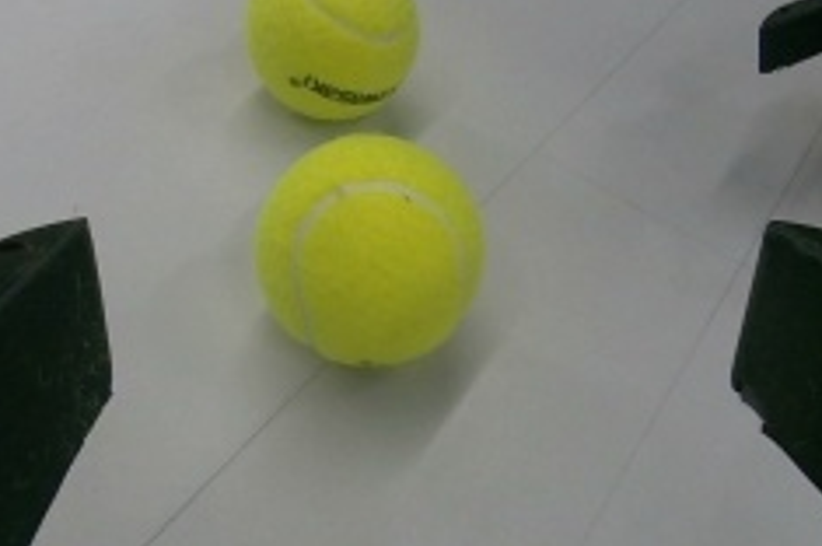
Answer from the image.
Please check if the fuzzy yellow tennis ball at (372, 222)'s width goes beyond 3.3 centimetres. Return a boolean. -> true
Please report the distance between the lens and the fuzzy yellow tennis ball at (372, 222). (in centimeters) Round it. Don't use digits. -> nineteen centimetres
